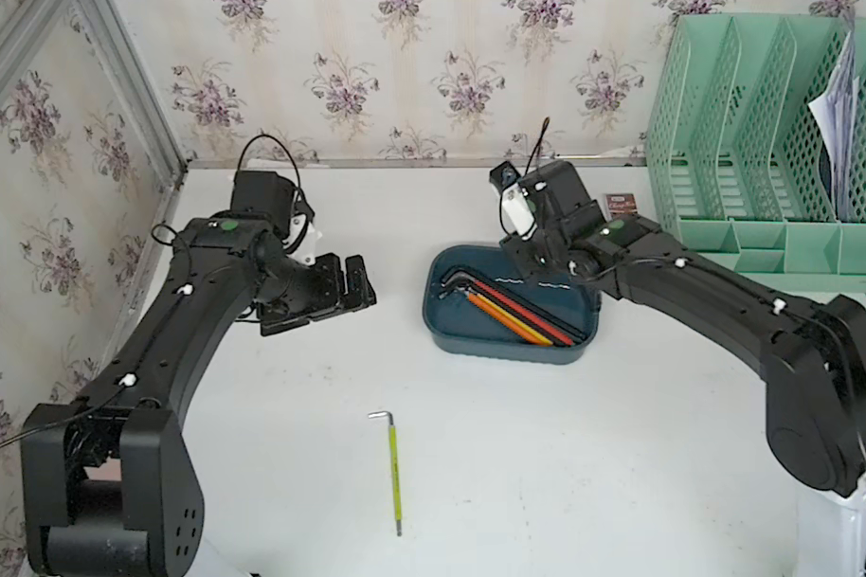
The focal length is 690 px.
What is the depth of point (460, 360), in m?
0.981
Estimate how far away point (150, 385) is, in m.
0.473
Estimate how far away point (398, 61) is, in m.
1.121
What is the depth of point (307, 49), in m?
1.102
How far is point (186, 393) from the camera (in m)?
0.510
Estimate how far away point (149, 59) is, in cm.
110.1
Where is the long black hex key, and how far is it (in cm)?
(458, 268), 104.9 cm
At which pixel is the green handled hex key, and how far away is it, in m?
(397, 481), 0.869 m
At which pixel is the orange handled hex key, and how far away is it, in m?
(509, 324), 1.007 m
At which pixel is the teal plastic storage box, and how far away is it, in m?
(460, 328), 1.062 m
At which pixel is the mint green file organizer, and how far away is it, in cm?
(777, 147), 124.8 cm
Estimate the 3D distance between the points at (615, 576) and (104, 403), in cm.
60.4
